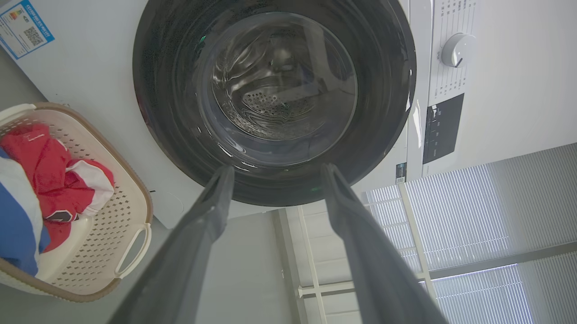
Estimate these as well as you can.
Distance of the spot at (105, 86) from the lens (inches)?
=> around 16.2 inches
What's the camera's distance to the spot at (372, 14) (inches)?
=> around 12.7 inches
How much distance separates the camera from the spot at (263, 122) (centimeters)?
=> around 49.4 centimeters
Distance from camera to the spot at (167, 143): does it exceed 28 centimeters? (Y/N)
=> Y
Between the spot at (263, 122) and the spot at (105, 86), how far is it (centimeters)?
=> around 31.2 centimeters
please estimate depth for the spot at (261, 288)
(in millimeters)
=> around 1339 millimeters
